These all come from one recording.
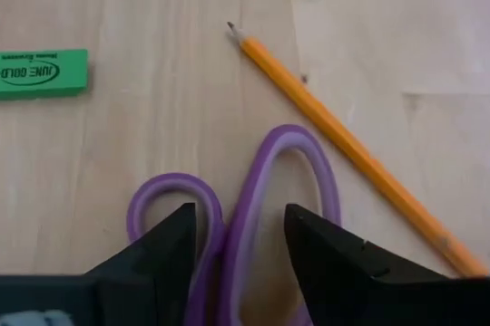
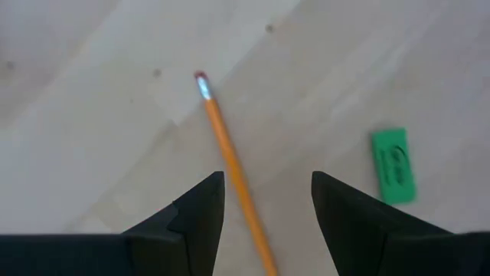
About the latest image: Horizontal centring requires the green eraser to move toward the left.
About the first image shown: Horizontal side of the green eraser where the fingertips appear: right
